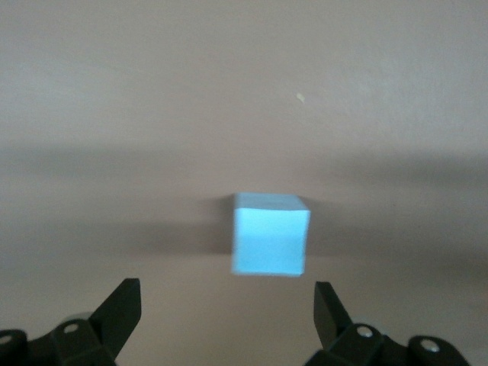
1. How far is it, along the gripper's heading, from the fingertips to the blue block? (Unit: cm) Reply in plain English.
Looking down the gripper's axis, the fingertips are behind the blue block by 8.9 cm.
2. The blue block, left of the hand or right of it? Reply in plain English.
In the photo, the blue block is found to the right of the gripper.
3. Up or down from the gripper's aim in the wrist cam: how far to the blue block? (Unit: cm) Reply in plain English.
To bring the jaws onto the blue block vertically in the wrist view, the gripper should travel 0.6 cm up.
